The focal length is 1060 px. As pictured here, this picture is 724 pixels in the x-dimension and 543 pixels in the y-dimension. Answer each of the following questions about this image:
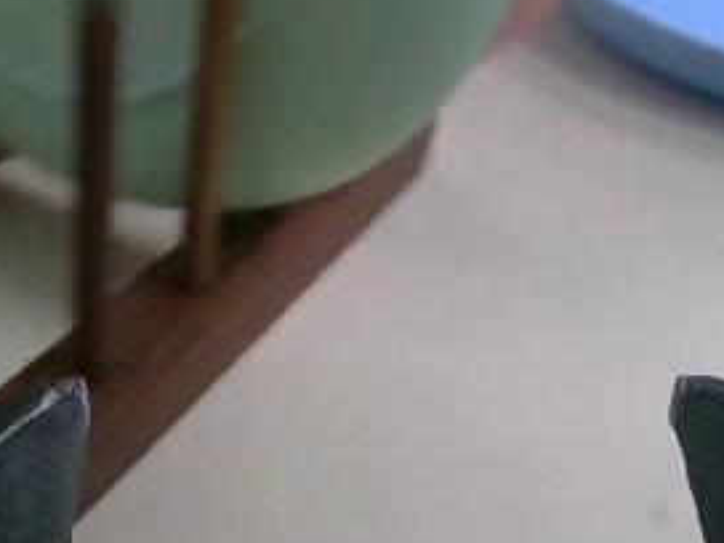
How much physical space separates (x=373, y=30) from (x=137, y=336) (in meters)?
0.081

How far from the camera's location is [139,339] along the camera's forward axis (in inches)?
8.80

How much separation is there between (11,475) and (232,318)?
0.527ft

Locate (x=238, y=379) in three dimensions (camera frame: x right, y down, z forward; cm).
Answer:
(-3.0, 2.6, 25.0)

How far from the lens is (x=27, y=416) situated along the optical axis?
0.086 meters

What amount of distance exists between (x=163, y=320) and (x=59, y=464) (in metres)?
0.137

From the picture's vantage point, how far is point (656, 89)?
0.422m

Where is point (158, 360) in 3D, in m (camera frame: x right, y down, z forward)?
(-0.043, 0.019, 0.218)

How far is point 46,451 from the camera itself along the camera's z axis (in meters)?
0.090

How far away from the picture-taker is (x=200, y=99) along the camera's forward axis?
212 millimetres

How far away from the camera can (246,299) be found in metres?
0.246

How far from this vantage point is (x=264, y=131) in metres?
0.227

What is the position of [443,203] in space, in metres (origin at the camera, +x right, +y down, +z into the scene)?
(0.024, -0.020, 0.327)

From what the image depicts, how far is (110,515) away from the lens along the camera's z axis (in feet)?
0.690

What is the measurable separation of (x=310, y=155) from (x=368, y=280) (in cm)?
6.4

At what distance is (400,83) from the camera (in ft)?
0.715
